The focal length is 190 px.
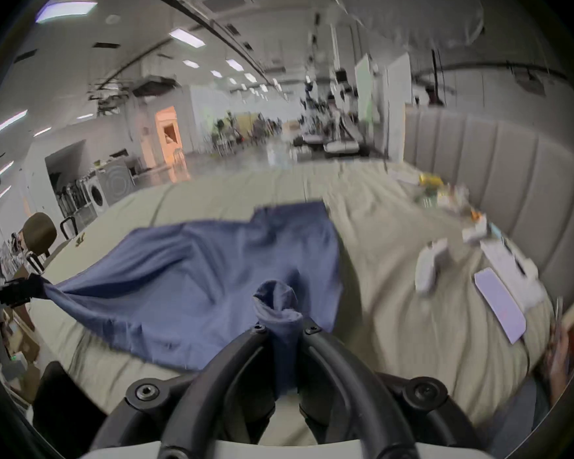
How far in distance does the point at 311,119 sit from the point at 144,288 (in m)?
4.056

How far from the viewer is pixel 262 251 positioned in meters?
0.360

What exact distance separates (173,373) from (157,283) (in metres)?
0.198

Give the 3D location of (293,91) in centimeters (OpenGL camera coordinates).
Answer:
(23.2, 520.3, -582.0)

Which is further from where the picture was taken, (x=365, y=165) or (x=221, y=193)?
(x=365, y=165)

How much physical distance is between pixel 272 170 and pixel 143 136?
789.4 cm

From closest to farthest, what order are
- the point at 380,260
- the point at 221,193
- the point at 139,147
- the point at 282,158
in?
the point at 380,260, the point at 221,193, the point at 282,158, the point at 139,147

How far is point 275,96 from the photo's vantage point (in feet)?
19.338

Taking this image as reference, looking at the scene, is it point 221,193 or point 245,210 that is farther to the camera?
point 221,193

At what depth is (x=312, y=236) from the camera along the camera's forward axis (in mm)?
386

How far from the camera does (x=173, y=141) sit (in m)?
5.966

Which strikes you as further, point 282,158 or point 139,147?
point 139,147

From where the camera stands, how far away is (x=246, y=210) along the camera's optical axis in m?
0.551

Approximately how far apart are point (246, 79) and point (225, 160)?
13.618 ft

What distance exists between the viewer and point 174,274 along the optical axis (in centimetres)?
32.8

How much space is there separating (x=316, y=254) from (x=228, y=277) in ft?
0.529

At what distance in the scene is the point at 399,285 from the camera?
0.871 feet

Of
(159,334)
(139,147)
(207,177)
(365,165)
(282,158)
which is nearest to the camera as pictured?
(159,334)

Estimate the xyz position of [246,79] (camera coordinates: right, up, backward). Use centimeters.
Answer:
(-155.0, 576.6, -558.0)

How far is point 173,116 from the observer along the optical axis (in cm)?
553.4

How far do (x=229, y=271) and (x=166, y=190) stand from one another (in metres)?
0.903

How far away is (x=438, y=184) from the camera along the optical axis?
576 millimetres

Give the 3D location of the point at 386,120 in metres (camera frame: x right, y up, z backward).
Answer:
(1.819, 2.036, -2.759)
